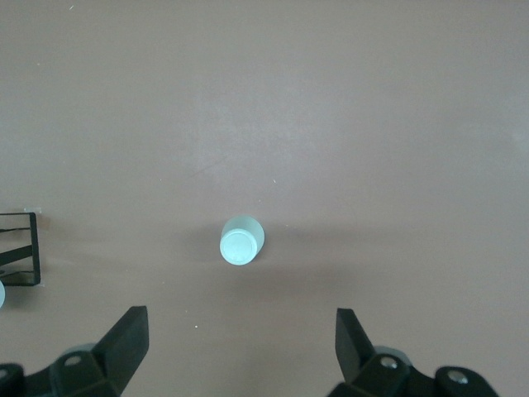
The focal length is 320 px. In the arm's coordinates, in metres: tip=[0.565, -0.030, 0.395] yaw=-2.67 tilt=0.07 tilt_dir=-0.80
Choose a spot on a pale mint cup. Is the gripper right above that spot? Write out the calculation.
Pale mint cup: pixel (240, 241)
Where the gripper would land: (263, 222)
Error right in the picture ≈ -0.031 m
Error up in the picture ≈ -0.018 m
Picture right, in the arm's axes = (cos(yaw), sin(yaw)) = (cos(-2.67), sin(-2.67)) = (-0.891, -0.454)
Picture up, in the arm's axes = (-sin(yaw), cos(yaw)) = (0.454, -0.891)
Move = error right × picture right + error up × picture up = -0.031 × (-0.891, -0.454) + (-0.018) × (0.454, -0.891) = (0.019, 0.030) m
Target = tip + move = (0.565, -0.030) + (0.019, 0.030) = (0.584, 0.000) m
Length of the move = √(0.019² + 0.030²) = 0.036 m
Lined up (within 0.02 m)? 0.036 ≥ 0.02, so no
